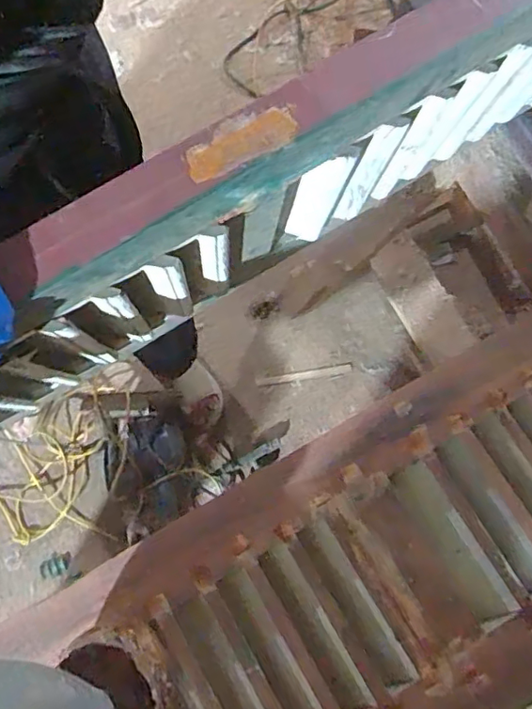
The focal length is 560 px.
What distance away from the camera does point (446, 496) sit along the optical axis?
0.516 m

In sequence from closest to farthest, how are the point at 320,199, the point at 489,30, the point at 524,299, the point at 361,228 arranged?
the point at 489,30 < the point at 320,199 < the point at 361,228 < the point at 524,299

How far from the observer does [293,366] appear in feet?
4.172

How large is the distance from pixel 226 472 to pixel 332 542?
2.325 ft

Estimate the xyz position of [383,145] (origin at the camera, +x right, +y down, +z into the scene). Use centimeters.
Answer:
(8.9, -15.8, 42.1)

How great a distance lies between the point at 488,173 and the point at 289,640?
1.999 ft

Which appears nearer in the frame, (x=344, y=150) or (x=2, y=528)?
(x=344, y=150)

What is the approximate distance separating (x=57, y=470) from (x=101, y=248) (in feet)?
3.378

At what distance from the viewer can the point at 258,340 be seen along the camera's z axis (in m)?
1.295

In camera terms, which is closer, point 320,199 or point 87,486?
point 320,199

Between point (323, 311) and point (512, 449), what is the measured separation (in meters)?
0.796

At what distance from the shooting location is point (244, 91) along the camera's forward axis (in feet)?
4.766

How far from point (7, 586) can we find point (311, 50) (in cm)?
150.3

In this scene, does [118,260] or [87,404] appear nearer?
[118,260]

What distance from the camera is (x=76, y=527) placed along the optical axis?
1.187 meters

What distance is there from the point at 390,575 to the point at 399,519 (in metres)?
0.048

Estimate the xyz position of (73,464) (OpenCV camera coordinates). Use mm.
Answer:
(-414, 236, 1202)

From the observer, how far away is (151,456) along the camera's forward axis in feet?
3.714

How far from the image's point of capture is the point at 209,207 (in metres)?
0.339

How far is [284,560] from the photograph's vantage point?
50.0cm

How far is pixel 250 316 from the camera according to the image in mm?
1305

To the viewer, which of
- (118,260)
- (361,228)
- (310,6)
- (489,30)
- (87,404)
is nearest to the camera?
(118,260)

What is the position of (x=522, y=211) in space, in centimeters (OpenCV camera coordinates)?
(32.5, -18.2, 70.9)
